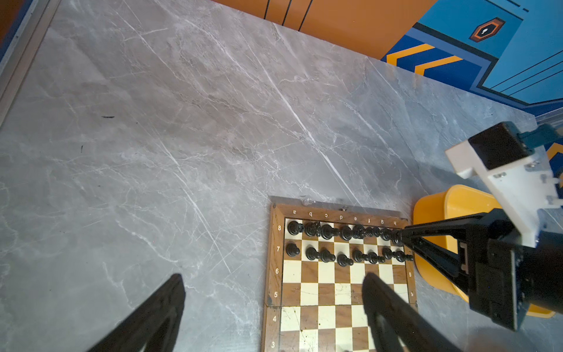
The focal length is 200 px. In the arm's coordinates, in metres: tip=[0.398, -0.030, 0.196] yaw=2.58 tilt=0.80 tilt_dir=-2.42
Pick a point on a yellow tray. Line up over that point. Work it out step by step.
Yellow tray: at (462, 201)
Going straight down, the gripper lands at: (234, 254)
Offset right in the picture ~ 0.402 m
Offset up in the picture ~ 0.076 m
Picture right, in the arm's axes = (cos(yaw), sin(yaw)) = (cos(2.58), sin(2.58)) = (-0.846, 0.533)
Picture up, in the arm's axes = (-sin(yaw), cos(yaw)) = (-0.533, -0.846)
Move = offset right * picture right + offset up * picture up = 0.402 * (-0.846, 0.533) + 0.076 * (-0.533, -0.846) = (-0.381, 0.150) m
New position = tip + move = (0.398, -0.030) + (-0.381, 0.150) = (0.017, 0.120) m
Length of the move = sqrt((-0.381)**2 + 0.150**2) = 0.409 m
Already lined up (within 0.02 m)? 0.409 >= 0.02, so no
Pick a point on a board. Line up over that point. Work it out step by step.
Board: at (315, 319)
Going straight down, the gripper lands at: (234, 254)
Offset right in the picture ~ 0.107 m
Offset up in the picture ~ -0.077 m
Picture right, in the arm's axes = (cos(yaw), sin(yaw)) = (cos(2.58), sin(2.58)) = (-0.846, 0.533)
Picture up, in the arm's axes = (-sin(yaw), cos(yaw)) = (-0.533, -0.846)
Move = offset right * picture right + offset up * picture up = 0.107 * (-0.846, 0.533) + (-0.077) * (-0.533, -0.846) = (-0.049, 0.122) m
New position = tip + move = (0.398, -0.030) + (-0.049, 0.122) = (0.349, 0.092) m
Length of the move = sqrt((-0.049)**2 + 0.122**2) = 0.131 m
Already lined up (within 0.02 m)? 0.131 >= 0.02, so no
